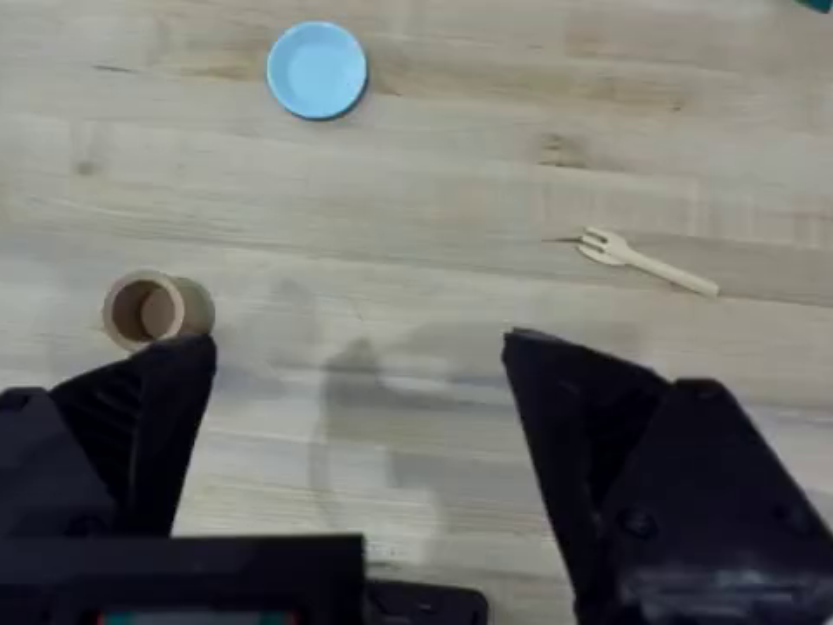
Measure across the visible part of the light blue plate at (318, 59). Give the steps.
Real span ≈ 7.8 cm
Edges: (268, 70), (367, 70)
Apparent span = 367 − 268 = 99 px
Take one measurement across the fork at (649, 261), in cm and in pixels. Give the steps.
Real span ≈ 11.3 cm
Edges: (581, 239), (717, 284)
Apparent span = √((717 − 581)² + (284 − 239)²) = 143 px
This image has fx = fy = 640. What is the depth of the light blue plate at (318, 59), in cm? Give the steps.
Distance from the camera = focal length × real span ÷ apparent span = 640 × 7.8 ÷ 99 = 50.4 cm
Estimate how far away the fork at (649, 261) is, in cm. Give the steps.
Distance from the camera = focal length × real span ÷ apparent span = 640 × 11.3 ÷ 143 = 50.6 cm
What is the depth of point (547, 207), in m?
0.505
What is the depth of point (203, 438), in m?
0.495
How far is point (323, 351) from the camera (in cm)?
49.8
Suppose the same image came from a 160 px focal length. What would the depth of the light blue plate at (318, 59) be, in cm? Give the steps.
Distance from the camera = focal length × real span ÷ apparent span = 160 × 7.8 ÷ 99 = 12.6 cm
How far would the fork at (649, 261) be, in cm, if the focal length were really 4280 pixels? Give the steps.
Distance from the camera = focal length × real span ÷ apparent span = 4280 × 11.3 ÷ 143 = 338.2 cm
